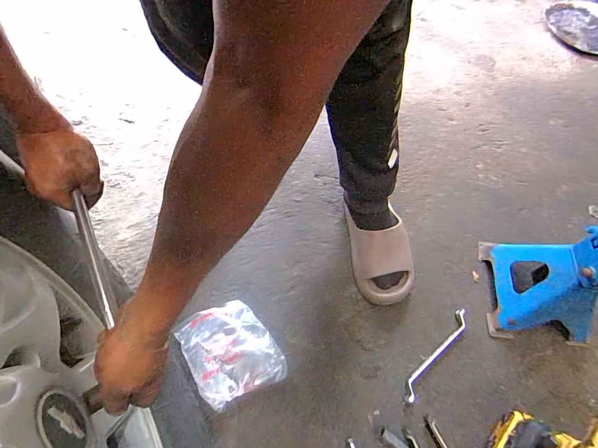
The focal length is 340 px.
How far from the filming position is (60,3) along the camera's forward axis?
93.6 cm

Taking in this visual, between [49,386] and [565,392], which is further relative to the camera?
[565,392]

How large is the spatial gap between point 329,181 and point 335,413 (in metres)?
0.490

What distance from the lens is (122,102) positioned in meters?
0.913

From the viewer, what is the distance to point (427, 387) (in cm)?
63.4

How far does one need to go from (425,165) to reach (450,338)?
16.23 inches

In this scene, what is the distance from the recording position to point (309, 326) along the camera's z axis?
0.675 meters

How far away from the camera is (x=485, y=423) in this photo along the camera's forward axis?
60.4cm

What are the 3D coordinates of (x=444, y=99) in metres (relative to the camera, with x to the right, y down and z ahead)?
(0.399, -0.342, 0.925)

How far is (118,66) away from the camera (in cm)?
101.1

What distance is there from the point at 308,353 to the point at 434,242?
36.6 cm

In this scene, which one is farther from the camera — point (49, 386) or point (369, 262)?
point (369, 262)

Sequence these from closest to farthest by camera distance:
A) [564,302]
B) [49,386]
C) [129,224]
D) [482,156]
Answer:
1. [49,386]
2. [564,302]
3. [129,224]
4. [482,156]

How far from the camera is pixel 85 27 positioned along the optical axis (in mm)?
971

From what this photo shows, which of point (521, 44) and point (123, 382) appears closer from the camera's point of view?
point (123, 382)

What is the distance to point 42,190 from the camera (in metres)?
0.406

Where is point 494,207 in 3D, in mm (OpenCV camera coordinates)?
(455, -37, 781)

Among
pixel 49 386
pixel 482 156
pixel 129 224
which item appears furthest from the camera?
pixel 482 156

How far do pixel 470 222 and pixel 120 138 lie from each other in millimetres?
882

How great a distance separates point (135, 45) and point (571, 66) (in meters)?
1.313

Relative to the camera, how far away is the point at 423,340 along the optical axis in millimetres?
650

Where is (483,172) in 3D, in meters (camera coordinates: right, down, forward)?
(0.453, -0.126, 0.826)

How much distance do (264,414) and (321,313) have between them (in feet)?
0.684
